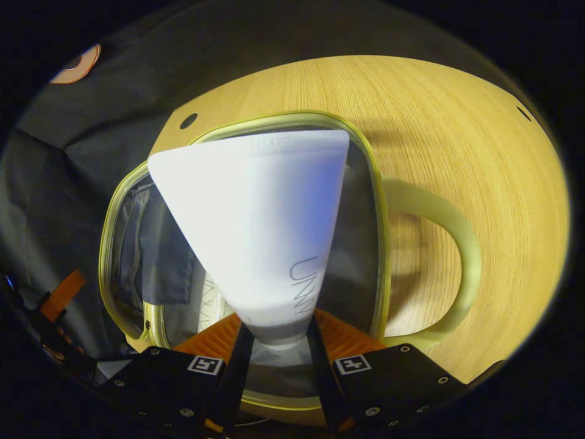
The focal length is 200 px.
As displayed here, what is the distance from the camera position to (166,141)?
36.0cm

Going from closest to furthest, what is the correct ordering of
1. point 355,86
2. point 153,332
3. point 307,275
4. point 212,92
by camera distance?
point 307,275 → point 153,332 → point 355,86 → point 212,92

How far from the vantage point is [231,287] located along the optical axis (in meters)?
0.072

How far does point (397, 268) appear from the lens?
149 mm

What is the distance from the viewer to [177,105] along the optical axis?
0.347 metres

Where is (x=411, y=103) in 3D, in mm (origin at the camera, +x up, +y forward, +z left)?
(179, 182, -166)

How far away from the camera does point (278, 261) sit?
2.51 inches

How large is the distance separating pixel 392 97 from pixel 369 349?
0.310 m

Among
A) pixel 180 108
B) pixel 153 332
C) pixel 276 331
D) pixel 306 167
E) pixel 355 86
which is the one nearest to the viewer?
pixel 306 167

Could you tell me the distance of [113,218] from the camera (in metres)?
0.245

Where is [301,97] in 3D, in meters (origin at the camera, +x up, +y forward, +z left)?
(0.209, 0.244, -0.019)

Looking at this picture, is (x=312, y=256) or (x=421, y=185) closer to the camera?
(x=312, y=256)

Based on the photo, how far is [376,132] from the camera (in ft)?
0.625

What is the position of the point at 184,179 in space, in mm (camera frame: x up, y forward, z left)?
(12, 45, 28)

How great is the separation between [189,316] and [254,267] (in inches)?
7.57

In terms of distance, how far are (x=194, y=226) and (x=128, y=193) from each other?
0.352 m

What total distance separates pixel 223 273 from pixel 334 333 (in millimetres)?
81

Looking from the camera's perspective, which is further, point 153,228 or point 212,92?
point 212,92

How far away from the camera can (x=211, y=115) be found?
0.313 metres

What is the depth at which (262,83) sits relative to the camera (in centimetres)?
28.9

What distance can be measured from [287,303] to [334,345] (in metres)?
0.043

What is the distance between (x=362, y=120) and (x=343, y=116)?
26 millimetres

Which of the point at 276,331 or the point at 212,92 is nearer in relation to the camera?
the point at 276,331
